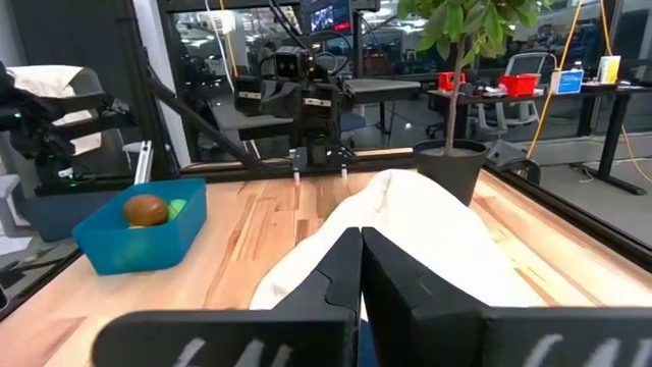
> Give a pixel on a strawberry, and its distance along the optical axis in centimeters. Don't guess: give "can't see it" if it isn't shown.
can't see it
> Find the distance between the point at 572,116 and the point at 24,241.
Best guess: 508.3 centimetres.
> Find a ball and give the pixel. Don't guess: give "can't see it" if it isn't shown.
146,210
